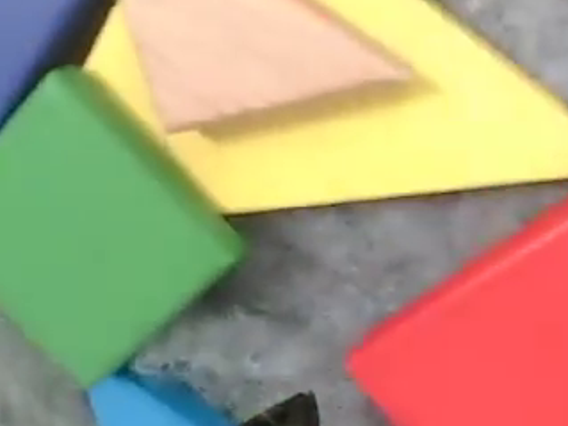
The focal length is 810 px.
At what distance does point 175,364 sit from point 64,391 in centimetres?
2.3

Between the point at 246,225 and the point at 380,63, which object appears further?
the point at 246,225

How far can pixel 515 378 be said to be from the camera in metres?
0.121

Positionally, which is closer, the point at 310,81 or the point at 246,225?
the point at 310,81

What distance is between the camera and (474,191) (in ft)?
0.401

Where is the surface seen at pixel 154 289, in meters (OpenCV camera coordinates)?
(-0.020, 0.012, 0.125)

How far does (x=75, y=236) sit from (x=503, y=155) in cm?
6.5

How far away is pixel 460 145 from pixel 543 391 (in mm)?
41

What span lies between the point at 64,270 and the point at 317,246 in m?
0.040

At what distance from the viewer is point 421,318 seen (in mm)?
121

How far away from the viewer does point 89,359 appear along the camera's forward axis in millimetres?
132

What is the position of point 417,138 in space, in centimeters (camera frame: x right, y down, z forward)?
(1.9, -1.0, 11.3)

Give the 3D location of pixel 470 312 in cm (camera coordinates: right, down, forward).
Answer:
(2.8, 1.5, 11.9)

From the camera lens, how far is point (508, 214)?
0.122 m

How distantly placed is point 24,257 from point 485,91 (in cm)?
7.4

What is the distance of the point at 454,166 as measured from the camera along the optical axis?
11.3 cm

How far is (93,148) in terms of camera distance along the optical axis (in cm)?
11.9

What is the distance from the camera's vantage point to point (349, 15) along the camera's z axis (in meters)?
0.109

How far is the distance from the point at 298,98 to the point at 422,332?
0.041 metres

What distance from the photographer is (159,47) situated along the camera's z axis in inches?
4.39
